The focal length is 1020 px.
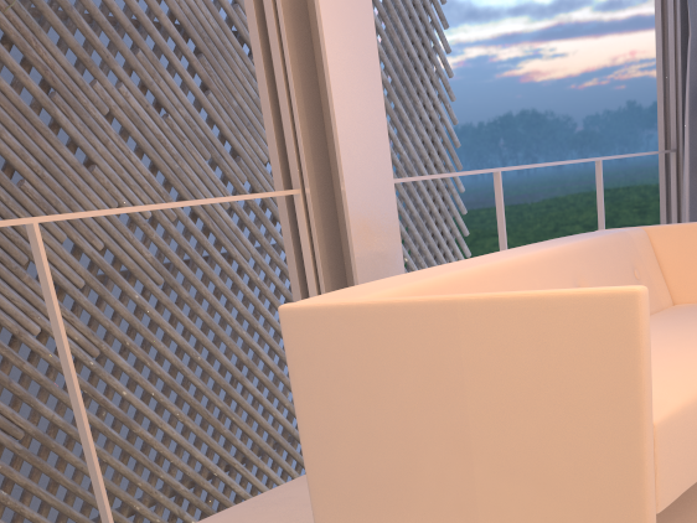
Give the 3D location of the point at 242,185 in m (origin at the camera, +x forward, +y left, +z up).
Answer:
(4.31, 0.40, 0.26)

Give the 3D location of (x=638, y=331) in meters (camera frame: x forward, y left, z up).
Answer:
(1.08, -0.30, -0.07)

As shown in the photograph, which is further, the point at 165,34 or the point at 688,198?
the point at 165,34

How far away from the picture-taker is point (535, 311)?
1.15m

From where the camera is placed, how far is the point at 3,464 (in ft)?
10.3

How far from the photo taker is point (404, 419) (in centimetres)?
127

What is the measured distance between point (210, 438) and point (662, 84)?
1.98m

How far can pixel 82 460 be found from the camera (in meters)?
3.40

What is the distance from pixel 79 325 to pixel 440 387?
2.45m

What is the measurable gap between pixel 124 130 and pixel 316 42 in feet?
6.59

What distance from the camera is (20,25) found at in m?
3.49

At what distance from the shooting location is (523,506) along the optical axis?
1.18 m

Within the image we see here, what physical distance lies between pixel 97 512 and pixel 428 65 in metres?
2.79

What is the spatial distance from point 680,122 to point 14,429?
7.40 ft

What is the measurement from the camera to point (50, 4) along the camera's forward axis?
3.69m

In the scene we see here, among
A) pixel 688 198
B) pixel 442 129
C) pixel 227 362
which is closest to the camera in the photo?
pixel 688 198

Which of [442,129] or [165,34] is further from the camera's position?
[442,129]

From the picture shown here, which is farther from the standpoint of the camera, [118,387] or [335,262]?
[118,387]

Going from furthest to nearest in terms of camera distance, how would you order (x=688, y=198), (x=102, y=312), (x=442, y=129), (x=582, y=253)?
1. (x=442, y=129)
2. (x=102, y=312)
3. (x=688, y=198)
4. (x=582, y=253)

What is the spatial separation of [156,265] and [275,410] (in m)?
0.82

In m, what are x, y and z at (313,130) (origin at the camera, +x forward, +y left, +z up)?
(1.99, 0.06, 0.21)

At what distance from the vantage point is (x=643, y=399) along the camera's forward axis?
1.08 m

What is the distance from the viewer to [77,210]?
11.7ft
